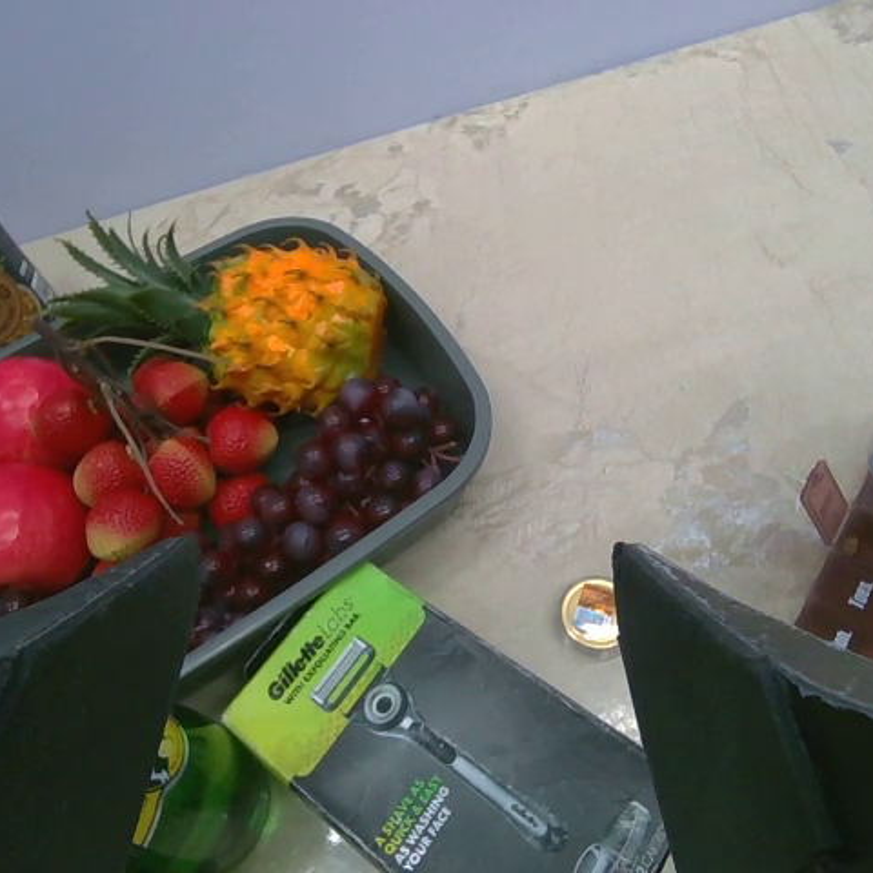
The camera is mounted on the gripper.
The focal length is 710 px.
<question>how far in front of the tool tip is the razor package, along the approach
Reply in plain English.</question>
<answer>2.1cm or so.</answer>
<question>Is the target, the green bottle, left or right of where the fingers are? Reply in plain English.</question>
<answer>Left, no doubt.</answer>
